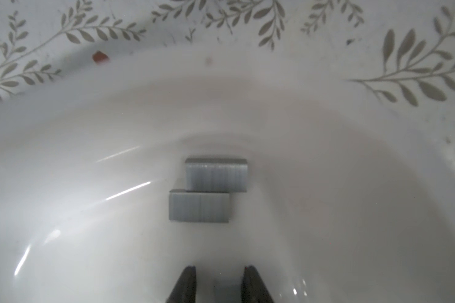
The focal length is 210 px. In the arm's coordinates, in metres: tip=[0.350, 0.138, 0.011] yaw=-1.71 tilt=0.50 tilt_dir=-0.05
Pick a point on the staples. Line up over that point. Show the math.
Staples: pixel (215, 176)
Where the gripper would land: (217, 276)
Offset right in the image ≈ 0.000 m
Offset up in the image ≈ 0.044 m
Image right, in the arm's axes = (cos(yaw), sin(yaw)) = (cos(-1.71), sin(-1.71)) = (-0.139, -0.990)
Image up, in the arm's axes = (-sin(yaw), cos(yaw)) = (0.990, -0.139)
Move = offset right × image right + offset up × image up = 0.000 × (-0.139, -0.990) + 0.044 × (0.990, -0.139) = (0.044, -0.006) m
Target = tip + move = (0.350, 0.138) + (0.044, -0.006) = (0.394, 0.132) m
Distance to move = √(0.044² + (-0.006)²) = 0.044 m
Lined up to begin with (within 0.02 m)? 0.044 ≥ 0.02, so no
